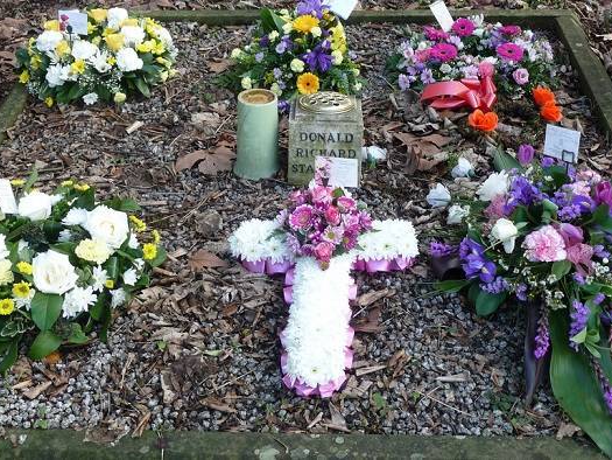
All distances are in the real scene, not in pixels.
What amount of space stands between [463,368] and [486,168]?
4.24 feet

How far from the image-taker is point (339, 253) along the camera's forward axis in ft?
9.71

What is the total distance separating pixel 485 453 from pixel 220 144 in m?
2.13

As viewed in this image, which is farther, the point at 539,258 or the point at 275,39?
the point at 275,39

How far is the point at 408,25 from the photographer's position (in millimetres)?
5091

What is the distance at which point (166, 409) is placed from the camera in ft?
8.29

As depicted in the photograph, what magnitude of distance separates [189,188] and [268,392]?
132cm

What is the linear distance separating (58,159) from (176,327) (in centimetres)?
140

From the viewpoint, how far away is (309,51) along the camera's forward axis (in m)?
4.12

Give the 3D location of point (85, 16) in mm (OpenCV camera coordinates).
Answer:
(-1191, -1150, 4208)

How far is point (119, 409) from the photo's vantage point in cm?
253

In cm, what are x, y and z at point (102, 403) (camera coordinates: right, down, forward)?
(-67, 57, 255)

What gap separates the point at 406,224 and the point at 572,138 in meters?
0.71

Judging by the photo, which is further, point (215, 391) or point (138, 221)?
point (138, 221)

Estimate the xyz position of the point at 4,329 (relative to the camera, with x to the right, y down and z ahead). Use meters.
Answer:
(-1.02, 0.34, 2.62)

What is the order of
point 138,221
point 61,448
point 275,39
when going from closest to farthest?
point 61,448 < point 138,221 < point 275,39

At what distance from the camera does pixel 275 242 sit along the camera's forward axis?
3041mm

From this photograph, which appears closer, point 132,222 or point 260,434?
point 260,434

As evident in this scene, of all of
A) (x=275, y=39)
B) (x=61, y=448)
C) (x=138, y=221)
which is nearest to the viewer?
(x=61, y=448)

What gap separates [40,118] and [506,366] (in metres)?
2.79

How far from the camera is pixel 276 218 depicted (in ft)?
10.3

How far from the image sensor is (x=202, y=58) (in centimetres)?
474

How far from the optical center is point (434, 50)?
4267 millimetres
